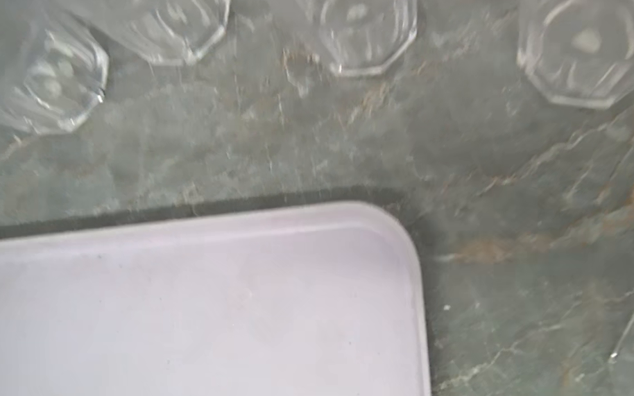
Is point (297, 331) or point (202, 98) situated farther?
point (202, 98)

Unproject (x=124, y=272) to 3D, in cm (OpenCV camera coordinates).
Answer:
(-10.1, 3.7, 26.3)

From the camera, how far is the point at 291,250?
23.8 cm

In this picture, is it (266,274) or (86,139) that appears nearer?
(266,274)

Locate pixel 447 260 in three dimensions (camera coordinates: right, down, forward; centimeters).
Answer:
(6.2, 2.8, 21.6)

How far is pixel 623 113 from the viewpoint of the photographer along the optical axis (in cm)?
20.6

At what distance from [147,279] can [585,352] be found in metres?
0.217

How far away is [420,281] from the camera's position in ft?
0.696

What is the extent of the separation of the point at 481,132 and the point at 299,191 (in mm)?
97

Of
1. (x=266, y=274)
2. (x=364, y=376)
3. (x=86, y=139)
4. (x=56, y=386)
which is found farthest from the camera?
(x=86, y=139)

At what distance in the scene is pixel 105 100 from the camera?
29.6cm

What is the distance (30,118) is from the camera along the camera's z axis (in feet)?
0.928

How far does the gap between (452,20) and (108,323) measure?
236 millimetres

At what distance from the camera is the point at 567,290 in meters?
0.197

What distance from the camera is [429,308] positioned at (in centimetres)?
21.4

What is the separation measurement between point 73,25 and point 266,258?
17.0 cm

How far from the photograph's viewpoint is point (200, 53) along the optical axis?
28.2cm

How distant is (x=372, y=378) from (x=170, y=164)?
15.6 cm

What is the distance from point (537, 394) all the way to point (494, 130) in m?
0.115

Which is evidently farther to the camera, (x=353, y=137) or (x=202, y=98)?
(x=202, y=98)

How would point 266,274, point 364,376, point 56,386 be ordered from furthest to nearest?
point 56,386 → point 266,274 → point 364,376

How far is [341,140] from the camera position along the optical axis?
0.245 metres

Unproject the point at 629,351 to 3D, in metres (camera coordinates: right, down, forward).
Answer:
(0.133, 0.061, 0.184)
